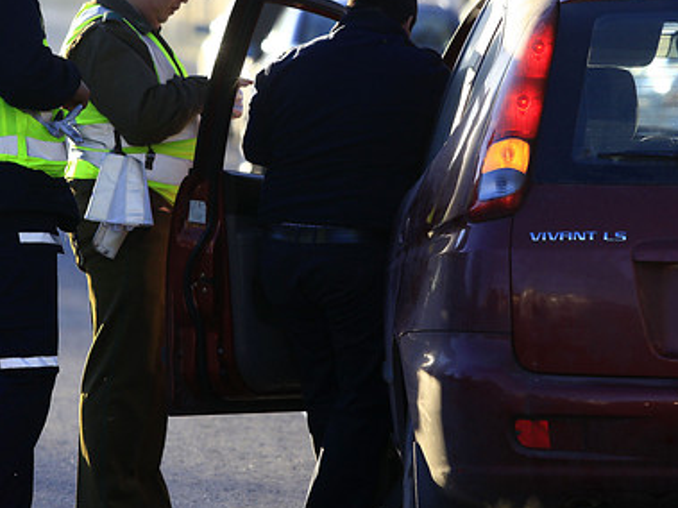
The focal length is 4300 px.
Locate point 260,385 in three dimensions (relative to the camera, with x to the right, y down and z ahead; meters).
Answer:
(-0.23, 0.38, 12.48)

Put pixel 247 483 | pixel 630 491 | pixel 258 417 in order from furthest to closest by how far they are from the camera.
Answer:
pixel 258 417 → pixel 247 483 → pixel 630 491

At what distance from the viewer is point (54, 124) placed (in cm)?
1133

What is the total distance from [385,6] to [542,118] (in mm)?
2515

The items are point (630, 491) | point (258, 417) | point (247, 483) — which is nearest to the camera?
point (630, 491)

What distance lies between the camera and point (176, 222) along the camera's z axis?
12.3 meters

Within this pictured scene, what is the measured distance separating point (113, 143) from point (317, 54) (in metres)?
0.74

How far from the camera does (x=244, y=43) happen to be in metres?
12.1

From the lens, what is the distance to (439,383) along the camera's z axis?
9673 millimetres

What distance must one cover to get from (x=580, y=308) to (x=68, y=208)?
7.20 ft

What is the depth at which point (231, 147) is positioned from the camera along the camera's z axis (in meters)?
45.3

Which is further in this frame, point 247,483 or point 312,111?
point 247,483

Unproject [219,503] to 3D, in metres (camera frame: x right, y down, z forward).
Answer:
(-0.38, 0.80, 13.83)

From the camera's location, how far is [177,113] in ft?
39.8

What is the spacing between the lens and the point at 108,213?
11947mm

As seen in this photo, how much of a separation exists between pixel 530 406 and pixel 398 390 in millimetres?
1689

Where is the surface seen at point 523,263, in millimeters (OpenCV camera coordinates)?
(406, 22, 9480)

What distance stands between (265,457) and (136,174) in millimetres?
3639

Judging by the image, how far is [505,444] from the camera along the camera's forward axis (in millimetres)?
9422

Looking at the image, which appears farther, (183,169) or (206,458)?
(206,458)

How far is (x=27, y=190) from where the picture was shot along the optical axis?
1096cm

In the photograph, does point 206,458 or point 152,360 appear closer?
point 152,360

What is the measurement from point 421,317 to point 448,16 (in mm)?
30881
